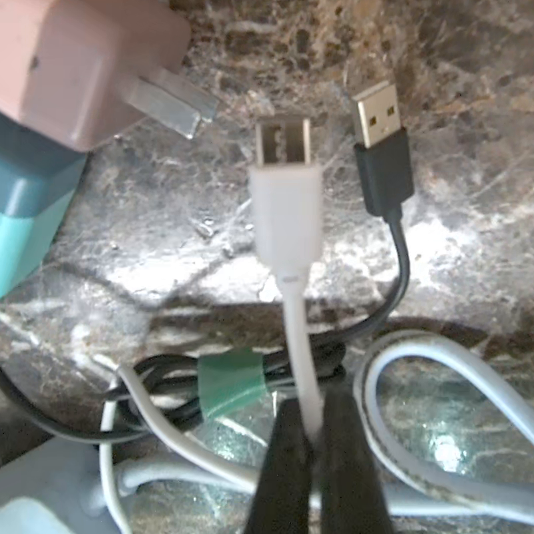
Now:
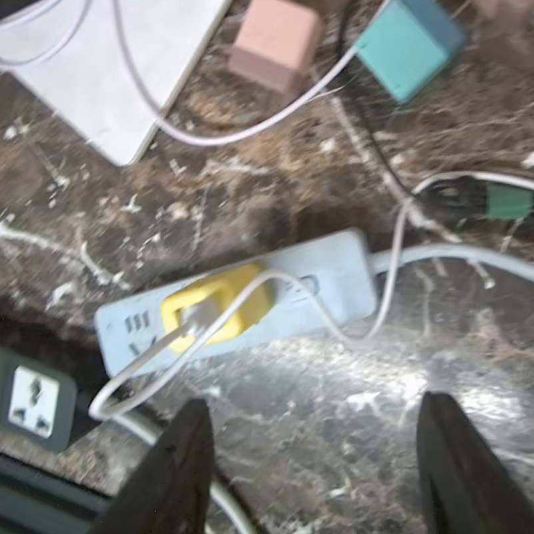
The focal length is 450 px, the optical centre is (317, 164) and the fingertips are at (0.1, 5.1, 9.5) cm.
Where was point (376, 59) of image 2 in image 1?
out of view
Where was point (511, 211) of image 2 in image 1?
[236, 402]
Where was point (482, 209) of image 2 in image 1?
[196, 411]
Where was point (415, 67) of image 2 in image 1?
out of view
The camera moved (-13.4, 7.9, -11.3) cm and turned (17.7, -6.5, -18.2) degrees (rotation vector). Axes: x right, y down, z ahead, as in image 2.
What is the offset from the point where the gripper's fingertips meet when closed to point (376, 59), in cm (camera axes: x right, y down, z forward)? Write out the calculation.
In image 1: out of view, so can't triangulate
Depth ≈ 23.8 cm
Right of the camera ≈ 3.1 cm
Down from the camera ≈ -5.2 cm
From the fingertips = (right, down, depth) - fingertips = (3.1, -5.2, 23.8) - (0.1, 5.1, 9.5) = (3.0, -10.3, 14.3) cm
Would closing now pinch that exact spot? no
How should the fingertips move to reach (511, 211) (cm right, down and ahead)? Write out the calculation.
In image 1: (236, 402)
Lens distortion: small
Without the rotation = (236, 402) rotated by (-17.7, 6.5, 18.2) degrees = (165, 568)
Disparity in y = 568 - 211 = 357 px
Pixels from centre = 568 - 164 = 404 px
Depth = (focal length · move down - pixels from centre · move ahead) / disparity = (450 · 7.9 - 404 · (-11.3)) / 357 = (3555 - (-4565.2)) / 357 = 8120.2 / 357 = 22.7 cm
Right of the camera ≈ 9.9 cm
Down from the camera ≈ 2.2 cm
From the fingertips = (right, down, depth) - fingertips = (9.9, 2.2, 22.7) - (0.1, 5.1, 9.5) = (9.8, -2.9, 13.2) cm
Would closing now pinch that exact spot? no
